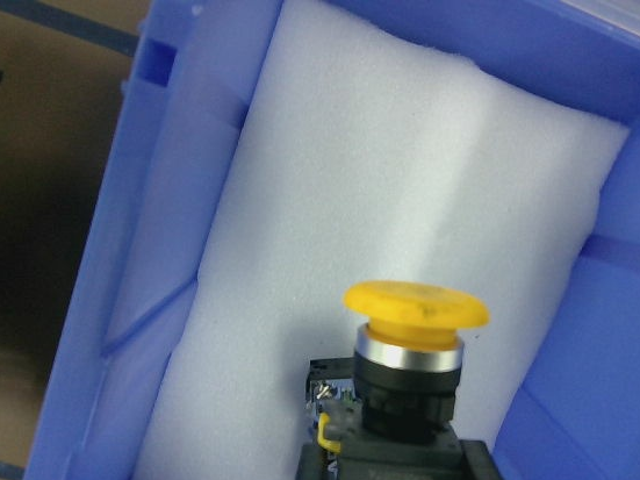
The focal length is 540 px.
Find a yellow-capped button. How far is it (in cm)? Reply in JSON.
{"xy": [417, 316], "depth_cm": 14.2}
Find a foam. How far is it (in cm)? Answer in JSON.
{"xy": [389, 162], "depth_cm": 24.5}
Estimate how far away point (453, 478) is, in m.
0.14
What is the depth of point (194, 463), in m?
0.26
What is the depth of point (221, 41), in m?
0.16
